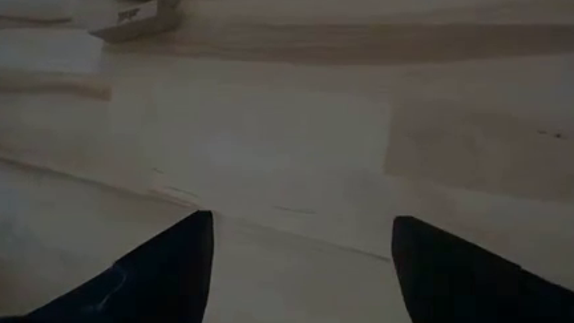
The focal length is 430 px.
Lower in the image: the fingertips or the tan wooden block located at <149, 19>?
The fingertips
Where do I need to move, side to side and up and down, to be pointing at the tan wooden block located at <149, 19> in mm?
Left 106 mm, up 36 mm
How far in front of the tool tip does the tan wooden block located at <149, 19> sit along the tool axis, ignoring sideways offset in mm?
264 mm
